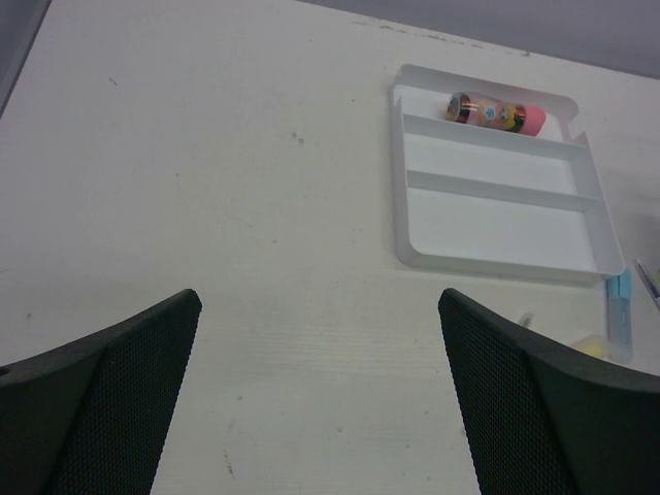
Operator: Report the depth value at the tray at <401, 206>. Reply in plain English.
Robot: I'd say 43.8cm.
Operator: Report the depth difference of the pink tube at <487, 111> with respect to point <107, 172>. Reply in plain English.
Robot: by 9.1cm
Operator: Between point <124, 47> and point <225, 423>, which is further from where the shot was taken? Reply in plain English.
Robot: Point <124, 47>, I'd say.
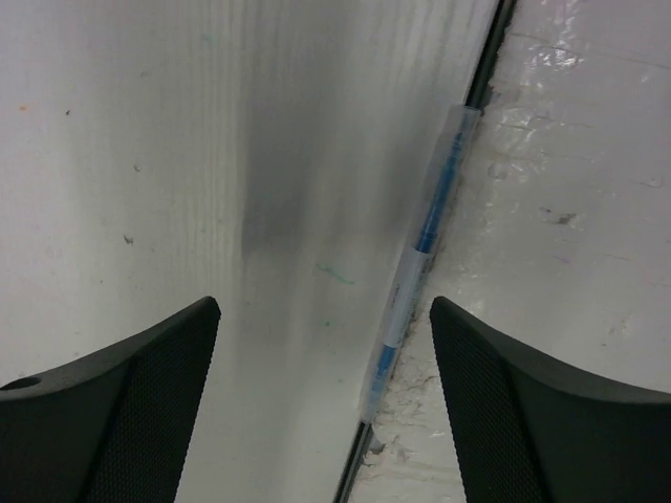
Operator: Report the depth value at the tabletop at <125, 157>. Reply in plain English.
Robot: I'd say 14.6cm.
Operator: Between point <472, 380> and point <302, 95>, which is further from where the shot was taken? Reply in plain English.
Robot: Point <302, 95>, I'd say.
